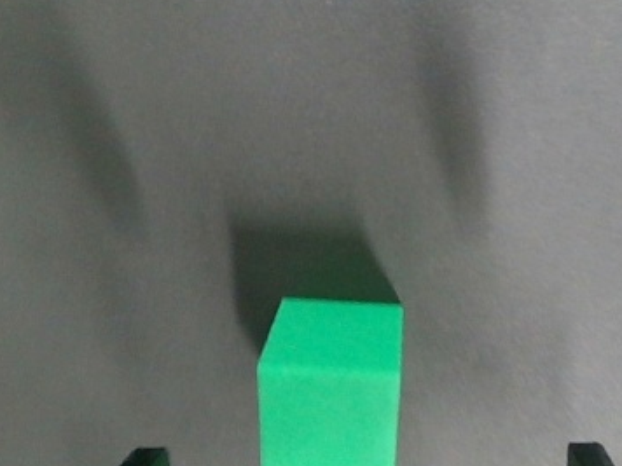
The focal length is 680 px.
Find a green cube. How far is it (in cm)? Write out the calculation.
Pixel: (329, 391)
Endpoints: (258, 388), (401, 394)
Size in the image = √((401 - 258)² + (394 - 388)²) = 143 px
True size ≈ 3.5 cm
Distance from the camera = focal length · true size / size in the image = 680 · 3.5 / 143 = 16.6 cm
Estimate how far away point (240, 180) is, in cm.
17.7
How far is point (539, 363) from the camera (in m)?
0.199
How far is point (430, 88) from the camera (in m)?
0.167
